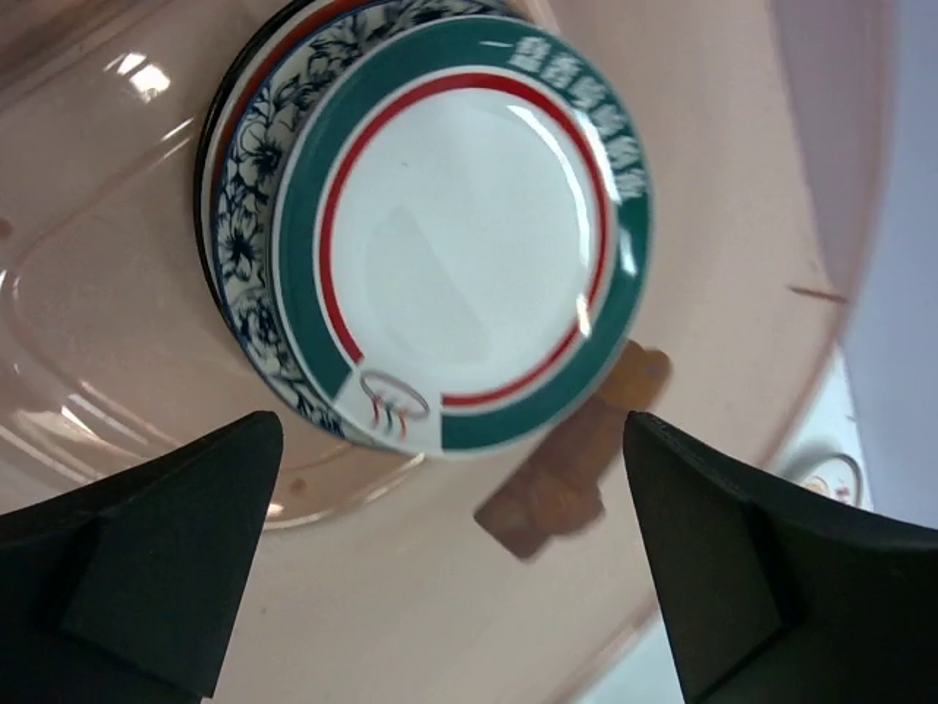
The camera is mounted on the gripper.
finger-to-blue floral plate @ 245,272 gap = 5 inches
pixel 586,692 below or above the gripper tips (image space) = below
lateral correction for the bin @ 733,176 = right
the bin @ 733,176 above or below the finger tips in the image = above
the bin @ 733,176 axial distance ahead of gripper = 11 inches
